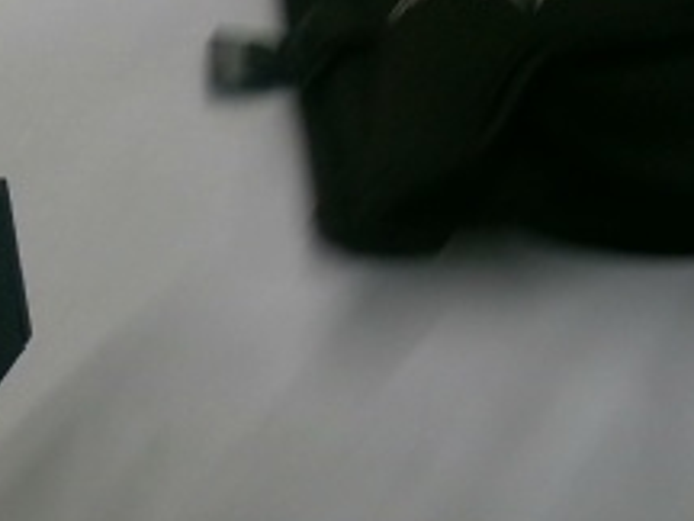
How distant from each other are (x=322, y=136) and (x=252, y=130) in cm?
1.5

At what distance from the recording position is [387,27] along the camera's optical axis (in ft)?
0.423

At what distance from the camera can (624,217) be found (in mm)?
138

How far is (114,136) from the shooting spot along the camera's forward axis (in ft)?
0.458

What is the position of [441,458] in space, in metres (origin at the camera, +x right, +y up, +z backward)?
(0.017, -0.035, -0.126)

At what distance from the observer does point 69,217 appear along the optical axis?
132mm

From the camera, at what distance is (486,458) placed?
127 millimetres

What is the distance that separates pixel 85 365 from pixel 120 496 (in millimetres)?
23

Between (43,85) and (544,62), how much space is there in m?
0.100

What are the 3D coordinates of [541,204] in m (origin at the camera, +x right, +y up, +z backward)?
(0.039, 0.011, -0.140)

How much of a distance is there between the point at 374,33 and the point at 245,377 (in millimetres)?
70

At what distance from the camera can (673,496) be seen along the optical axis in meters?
0.130

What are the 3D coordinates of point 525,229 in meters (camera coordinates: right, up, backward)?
(0.037, 0.007, -0.147)

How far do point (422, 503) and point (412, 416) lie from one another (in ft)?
0.048

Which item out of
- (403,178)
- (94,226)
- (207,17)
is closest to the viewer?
(403,178)

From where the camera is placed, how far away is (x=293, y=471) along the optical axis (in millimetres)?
121

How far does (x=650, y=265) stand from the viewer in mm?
148

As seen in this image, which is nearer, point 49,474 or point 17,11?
point 49,474

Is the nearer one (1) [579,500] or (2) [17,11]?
(1) [579,500]

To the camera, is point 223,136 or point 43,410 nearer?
point 43,410

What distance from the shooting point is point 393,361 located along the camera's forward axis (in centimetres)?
13.1

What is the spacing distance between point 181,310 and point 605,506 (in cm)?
8.4

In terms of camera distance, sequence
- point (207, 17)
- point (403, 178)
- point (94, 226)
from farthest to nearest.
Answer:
point (207, 17) → point (94, 226) → point (403, 178)
